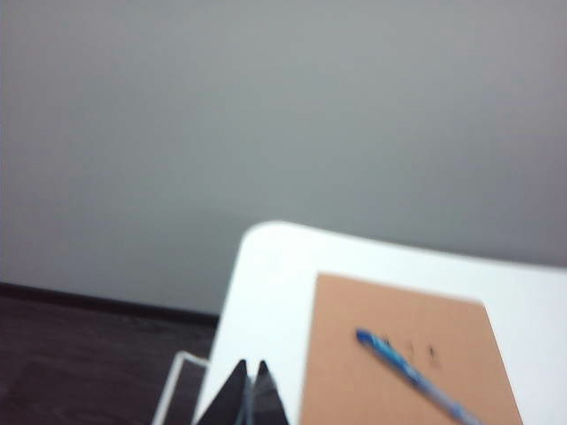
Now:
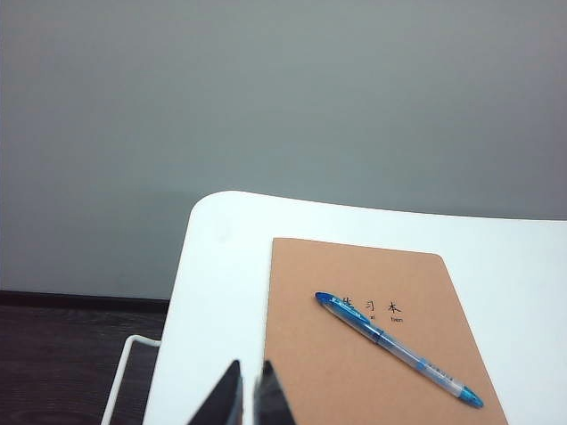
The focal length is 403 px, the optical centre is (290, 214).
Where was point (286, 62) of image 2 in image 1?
[337, 98]
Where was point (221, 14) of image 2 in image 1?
[280, 53]
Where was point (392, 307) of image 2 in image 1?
[431, 351]
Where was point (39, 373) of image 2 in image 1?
[82, 373]
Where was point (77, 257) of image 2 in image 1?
[126, 266]
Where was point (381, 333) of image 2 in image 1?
[419, 377]
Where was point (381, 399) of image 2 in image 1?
out of view
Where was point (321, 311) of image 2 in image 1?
[362, 349]
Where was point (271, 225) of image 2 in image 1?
[317, 260]
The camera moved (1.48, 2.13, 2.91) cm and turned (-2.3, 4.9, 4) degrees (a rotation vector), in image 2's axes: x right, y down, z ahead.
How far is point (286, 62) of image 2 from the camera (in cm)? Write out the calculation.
Match in image 1: (337, 98)
Lens distortion: small
Corrected for the turn = (337, 98) rotated by (2.3, -4.9, -4) degrees = (294, 79)
Disparity in y = 79 − 62 = 17 px
Pixels from centre = 79 − 214 = -135 px
Depth = (focal length × move down − pixels from centre × move ahead) ÷ disparity = (403 × 2.13 − (-135) × 2.91) ÷ 17 = (858.39 − (-392.85)) ÷ 17 = 1251.24 ÷ 17 = 73.6 cm
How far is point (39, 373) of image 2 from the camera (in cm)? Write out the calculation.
Match in image 1: (82, 373)
Lens distortion: small
Corrected for the turn = (82, 373) rotated by (2.3, -4.9, -4) degrees = (52, 377)
Disparity in x = 52 − 39 = 13 px
Pixels from centre = 52 − 290 = -238 px
Depth = (focal length × move right − pixels from centre × move ahead) ÷ disparity = (403 × 1.48 − (-238) × 2.91) ÷ 13 = (596.44 − (-692.58)) ÷ 13 = 1289.02 ÷ 13 = 99.2 cm
